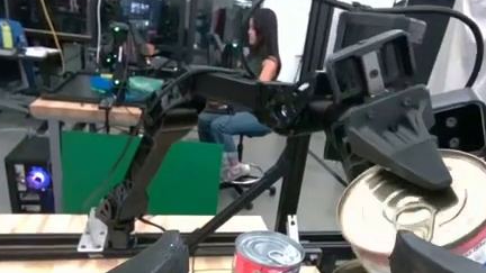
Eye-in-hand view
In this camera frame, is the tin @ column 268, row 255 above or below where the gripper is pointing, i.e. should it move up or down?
Down
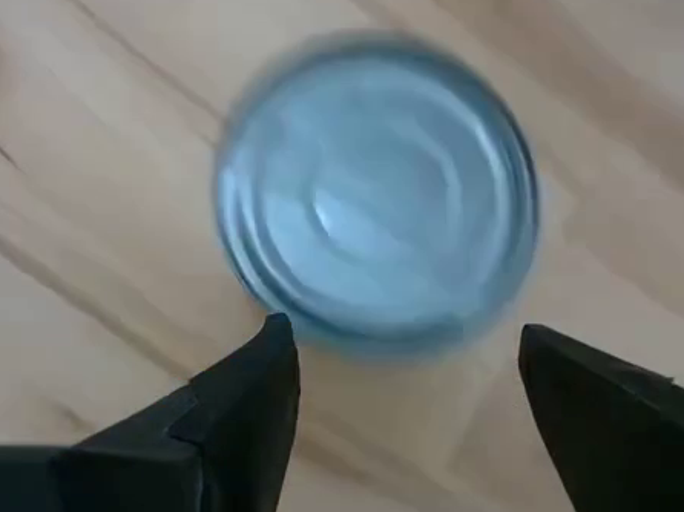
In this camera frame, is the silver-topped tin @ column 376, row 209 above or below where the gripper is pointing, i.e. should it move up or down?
Up
